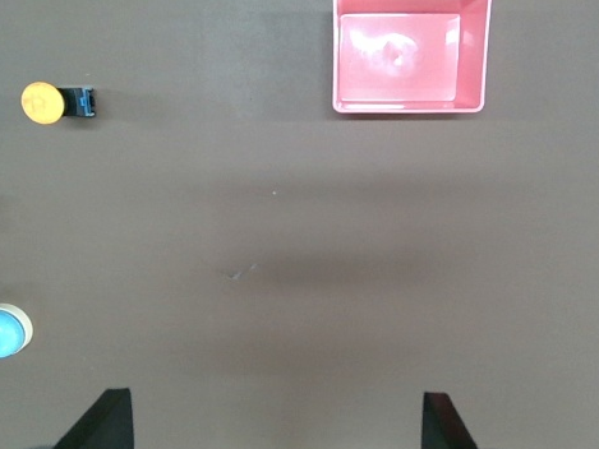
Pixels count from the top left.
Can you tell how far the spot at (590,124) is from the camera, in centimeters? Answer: 53.4 centimeters.
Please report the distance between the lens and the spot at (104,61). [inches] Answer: 21.1 inches.
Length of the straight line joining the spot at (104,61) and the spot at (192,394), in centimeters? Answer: 41.0 centimeters.
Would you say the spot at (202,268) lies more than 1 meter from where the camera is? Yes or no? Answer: No.
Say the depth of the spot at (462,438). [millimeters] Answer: 119 millimeters.
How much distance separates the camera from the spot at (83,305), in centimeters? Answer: 60.4 centimeters.
